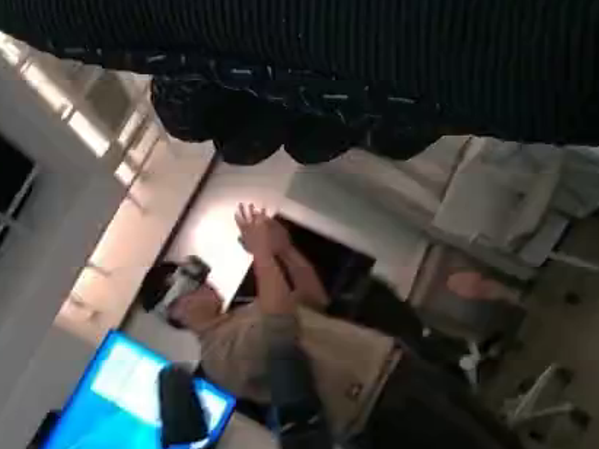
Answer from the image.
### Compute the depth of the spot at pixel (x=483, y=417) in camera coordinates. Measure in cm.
The depth is 179.1 cm.

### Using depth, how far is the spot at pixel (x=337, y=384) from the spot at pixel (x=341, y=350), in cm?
The distance is about 9.7 cm.

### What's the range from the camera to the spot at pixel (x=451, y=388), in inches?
It's roughly 70.8 in from the lens.

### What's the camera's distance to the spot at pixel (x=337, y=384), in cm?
170.8 cm.

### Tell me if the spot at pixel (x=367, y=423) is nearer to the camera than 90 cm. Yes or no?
no

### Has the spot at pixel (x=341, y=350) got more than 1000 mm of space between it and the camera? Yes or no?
yes

